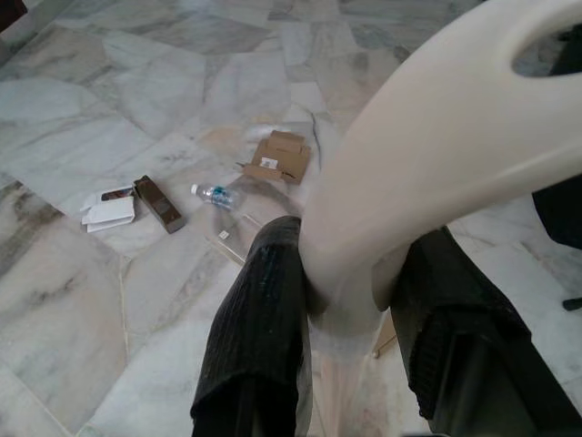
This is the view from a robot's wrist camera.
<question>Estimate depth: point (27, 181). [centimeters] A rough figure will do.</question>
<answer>~102 centimeters.</answer>
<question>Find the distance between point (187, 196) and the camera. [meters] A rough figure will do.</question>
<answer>~0.98 meters.</answer>
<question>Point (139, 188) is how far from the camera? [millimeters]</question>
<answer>~947 millimeters.</answer>
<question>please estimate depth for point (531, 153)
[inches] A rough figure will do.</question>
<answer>~3 inches.</answer>
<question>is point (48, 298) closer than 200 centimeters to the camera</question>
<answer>Yes.</answer>
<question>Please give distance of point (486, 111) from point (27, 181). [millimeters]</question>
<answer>~1228 millimeters.</answer>
